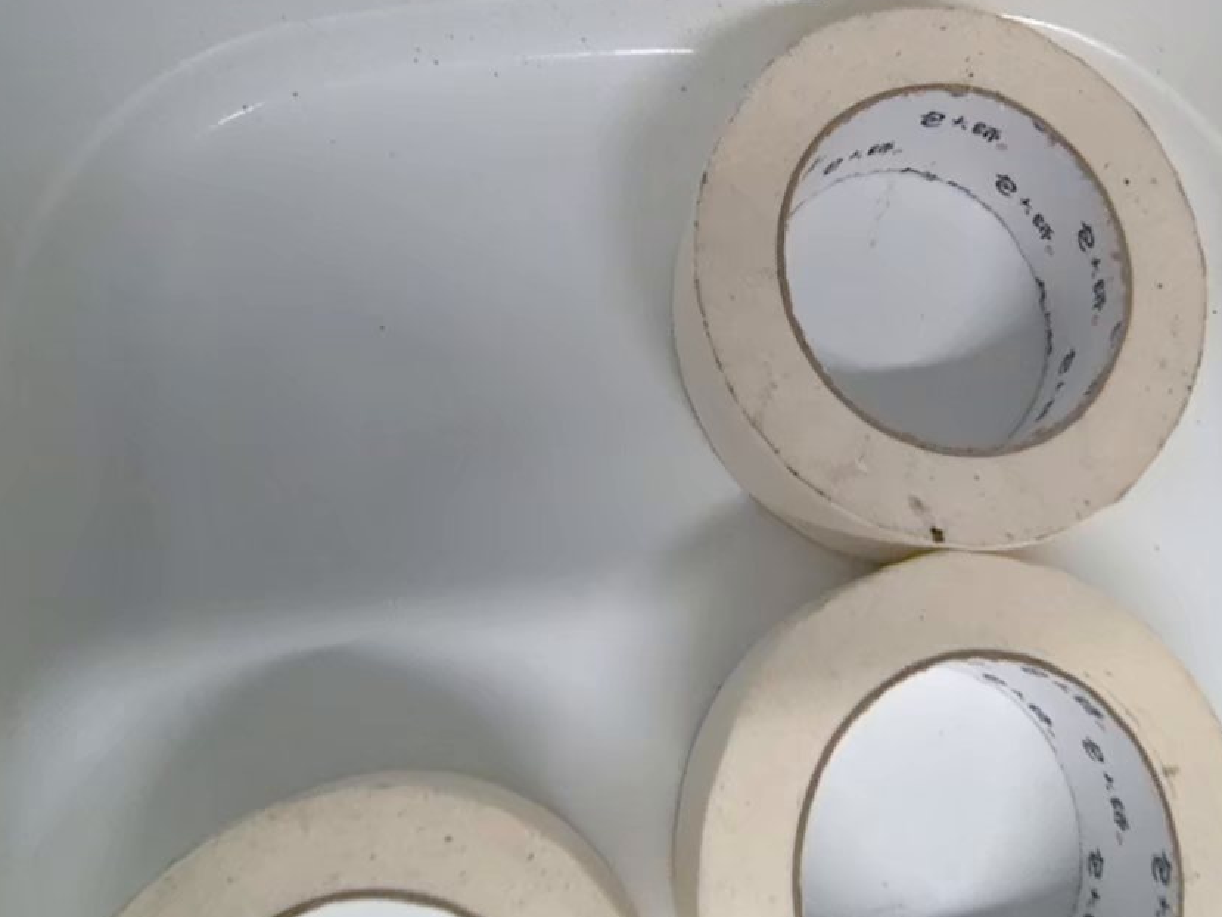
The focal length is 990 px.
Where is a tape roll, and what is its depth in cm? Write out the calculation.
Position in the image: (929, 92)
Endpoints: (918, 6), (957, 547)
Apparent span = √((957 - 918)² + (547 - 6)²) = 542 px
Real span ≈ 11.6 cm
Distance = focal length × real span / apparent span = 990 × 11.6 / 542 = 21.2 cm
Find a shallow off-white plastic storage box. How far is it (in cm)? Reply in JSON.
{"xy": [133, 468], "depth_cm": 21.7}
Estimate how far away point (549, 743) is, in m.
0.22
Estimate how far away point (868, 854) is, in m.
0.23
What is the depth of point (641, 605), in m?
0.23
